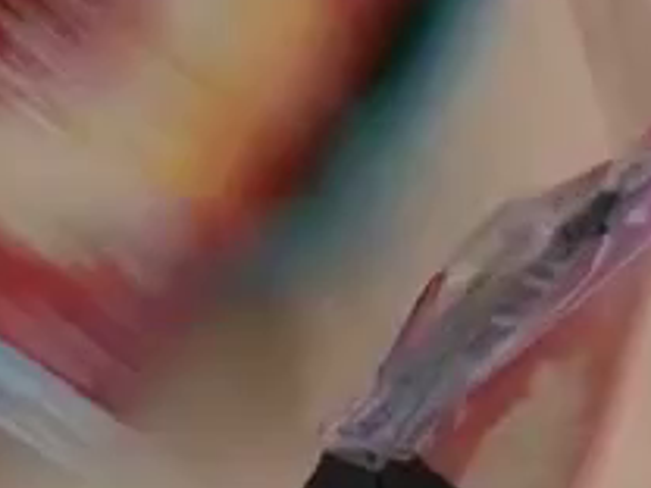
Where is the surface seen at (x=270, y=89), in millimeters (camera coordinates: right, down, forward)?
(-13, -36, 242)

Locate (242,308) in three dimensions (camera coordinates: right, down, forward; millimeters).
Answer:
(-25, 20, 304)

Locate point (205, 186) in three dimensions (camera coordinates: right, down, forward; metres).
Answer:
(-0.028, -0.013, 0.238)

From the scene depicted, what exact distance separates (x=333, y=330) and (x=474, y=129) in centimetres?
7.7

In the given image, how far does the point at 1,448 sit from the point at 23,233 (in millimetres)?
98

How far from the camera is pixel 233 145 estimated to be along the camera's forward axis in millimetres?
240

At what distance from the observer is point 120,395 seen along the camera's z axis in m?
0.240

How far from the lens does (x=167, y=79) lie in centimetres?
23.5

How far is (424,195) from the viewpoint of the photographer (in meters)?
0.312

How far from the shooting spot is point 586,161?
313mm

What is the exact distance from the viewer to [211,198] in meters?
0.239

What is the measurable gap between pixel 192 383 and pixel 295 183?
78 millimetres

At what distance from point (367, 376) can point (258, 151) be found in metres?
0.085

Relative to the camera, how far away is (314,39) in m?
0.245

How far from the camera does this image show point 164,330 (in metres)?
0.244

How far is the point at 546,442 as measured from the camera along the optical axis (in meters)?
0.286
